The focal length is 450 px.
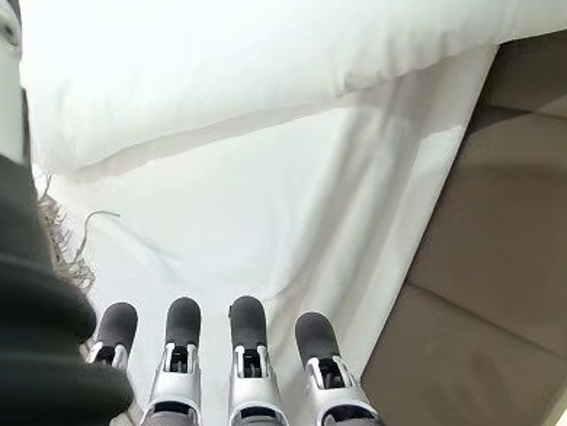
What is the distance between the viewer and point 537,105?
1.630 feet

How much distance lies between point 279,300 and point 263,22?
28.1 centimetres

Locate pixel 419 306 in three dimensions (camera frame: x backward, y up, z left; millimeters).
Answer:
(-537, -102, -142)

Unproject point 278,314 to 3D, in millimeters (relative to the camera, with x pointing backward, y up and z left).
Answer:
(-499, -111, 6)

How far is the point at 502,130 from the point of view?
0.511m

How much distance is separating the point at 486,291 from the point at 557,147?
0.145 m

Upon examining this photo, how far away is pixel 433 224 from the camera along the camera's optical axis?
535 millimetres

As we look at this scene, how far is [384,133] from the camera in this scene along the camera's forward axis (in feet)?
1.602

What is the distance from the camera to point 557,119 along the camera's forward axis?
48.8 centimetres

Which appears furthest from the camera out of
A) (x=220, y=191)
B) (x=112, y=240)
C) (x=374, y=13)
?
(x=112, y=240)

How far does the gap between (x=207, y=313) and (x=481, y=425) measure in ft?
0.976

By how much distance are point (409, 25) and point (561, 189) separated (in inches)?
8.18

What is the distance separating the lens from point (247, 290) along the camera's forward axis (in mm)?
512

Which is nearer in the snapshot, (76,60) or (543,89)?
(543,89)

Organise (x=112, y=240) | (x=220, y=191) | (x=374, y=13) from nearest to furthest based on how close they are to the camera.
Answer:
(x=374, y=13) → (x=220, y=191) → (x=112, y=240)

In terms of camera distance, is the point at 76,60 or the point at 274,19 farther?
the point at 76,60

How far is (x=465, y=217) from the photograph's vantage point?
521 millimetres

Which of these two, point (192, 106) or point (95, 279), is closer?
point (192, 106)

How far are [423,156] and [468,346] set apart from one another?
197 millimetres

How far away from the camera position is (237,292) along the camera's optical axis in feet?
1.710

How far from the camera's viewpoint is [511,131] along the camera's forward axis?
50.7cm

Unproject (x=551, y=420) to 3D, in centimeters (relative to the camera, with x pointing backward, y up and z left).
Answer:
(-48.6, -19.6, -24.1)

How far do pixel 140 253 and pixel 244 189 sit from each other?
261 mm
